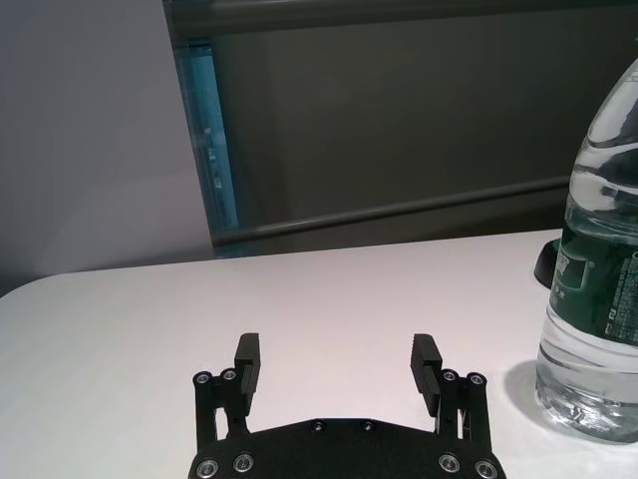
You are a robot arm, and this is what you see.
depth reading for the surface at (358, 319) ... 14.2 in.
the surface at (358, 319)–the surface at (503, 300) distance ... 5.5 in.
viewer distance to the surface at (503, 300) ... 14.4 in.
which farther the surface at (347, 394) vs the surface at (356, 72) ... The surface at (356, 72).
